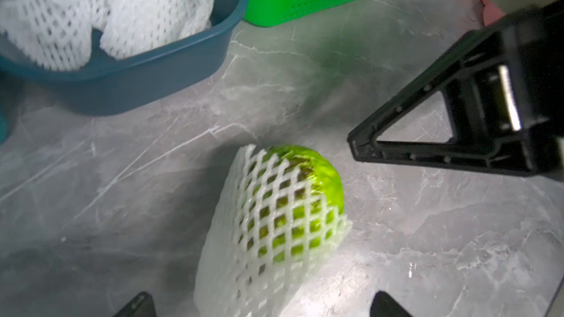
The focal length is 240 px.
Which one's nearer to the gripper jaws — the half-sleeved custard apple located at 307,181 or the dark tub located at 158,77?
It's the half-sleeved custard apple.
